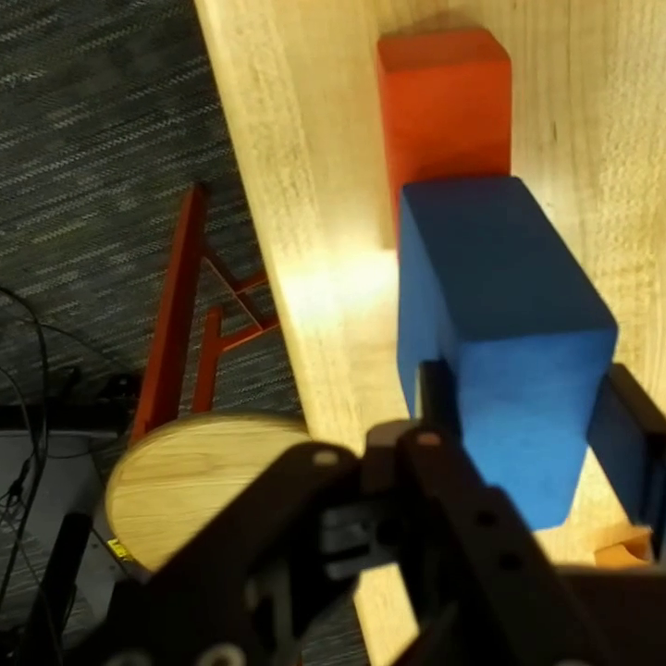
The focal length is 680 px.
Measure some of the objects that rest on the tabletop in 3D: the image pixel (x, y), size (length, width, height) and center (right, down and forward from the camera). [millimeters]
1. orange block: [445, 98], [42, 37, 39], [34, -72, 214] mm

